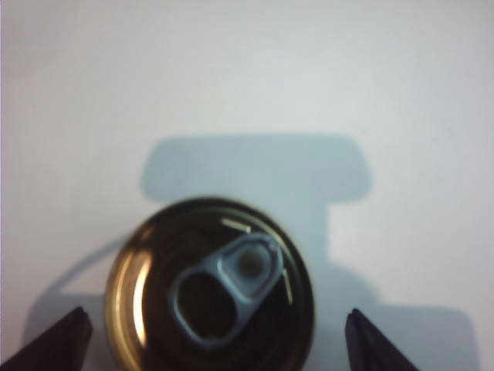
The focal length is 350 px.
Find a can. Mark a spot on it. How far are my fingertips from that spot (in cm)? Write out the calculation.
Where the fingertips would meet: pixel (218, 321), depth ~ 9.6 cm
Can: pixel (204, 247), depth ~ 9.5 cm
Forward = object depth - fingertip depth = 9.5 - 9.6 = -0.1 cm
Right of the fingertips ~ -0.4 cm
Down from the fingertips ~ -2.0 cm
Straight-line distance = sqrt(forward**2 + right**2 + down**2) = sqrt((-0.1)**2 + (-0.4)**2 + (-2.0)**2) = 2.0 cm
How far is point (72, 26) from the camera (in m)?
0.148
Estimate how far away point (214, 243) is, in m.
0.095
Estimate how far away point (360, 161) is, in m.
0.129
